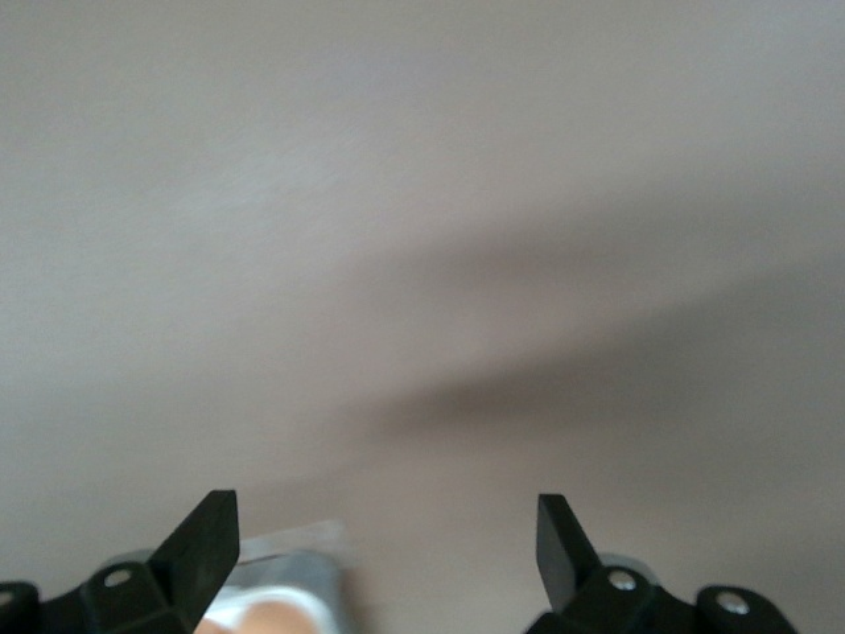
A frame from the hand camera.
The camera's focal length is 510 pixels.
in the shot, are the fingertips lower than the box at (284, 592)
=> No.
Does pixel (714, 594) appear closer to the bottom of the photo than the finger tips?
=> Yes.
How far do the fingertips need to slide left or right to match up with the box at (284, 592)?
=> 5.8 centimeters to the left.
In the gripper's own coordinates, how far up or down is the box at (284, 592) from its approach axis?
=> 8.3 centimeters down.
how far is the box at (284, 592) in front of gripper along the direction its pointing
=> About 7.6 centimeters.
